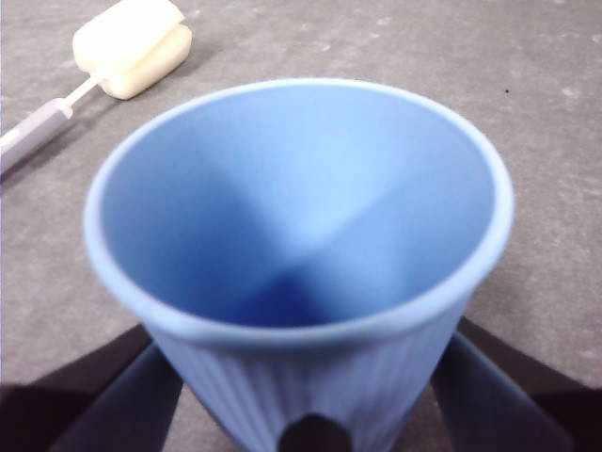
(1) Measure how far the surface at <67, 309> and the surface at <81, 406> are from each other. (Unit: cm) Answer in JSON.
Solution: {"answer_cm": 14.3}
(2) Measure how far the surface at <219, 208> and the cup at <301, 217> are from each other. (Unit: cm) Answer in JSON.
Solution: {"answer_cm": 2.5}
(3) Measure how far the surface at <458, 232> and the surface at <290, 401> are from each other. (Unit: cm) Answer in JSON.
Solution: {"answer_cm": 4.7}
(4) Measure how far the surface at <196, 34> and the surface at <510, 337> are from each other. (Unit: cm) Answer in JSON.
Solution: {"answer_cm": 35.3}
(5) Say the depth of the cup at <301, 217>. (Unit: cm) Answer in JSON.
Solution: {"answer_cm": 12.6}
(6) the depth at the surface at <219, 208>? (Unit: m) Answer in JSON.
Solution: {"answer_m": 0.114}
